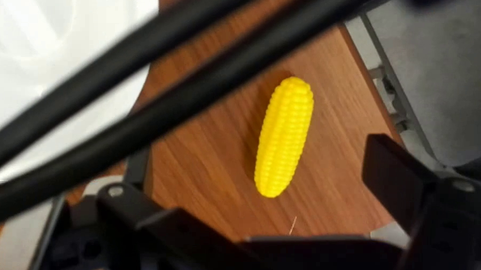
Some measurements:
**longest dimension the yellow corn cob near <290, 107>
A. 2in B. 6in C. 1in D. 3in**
D.

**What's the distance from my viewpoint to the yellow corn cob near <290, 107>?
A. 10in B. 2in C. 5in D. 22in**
A.

